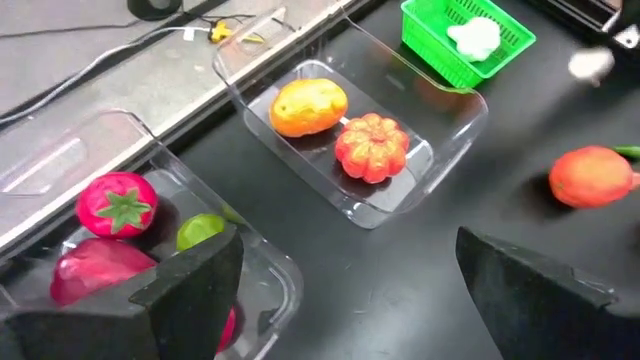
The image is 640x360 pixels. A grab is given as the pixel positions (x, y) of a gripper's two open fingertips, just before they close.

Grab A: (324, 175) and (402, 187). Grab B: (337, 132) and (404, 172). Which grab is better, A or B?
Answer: B

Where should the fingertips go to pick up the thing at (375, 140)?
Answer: [[335, 137], [407, 167]]

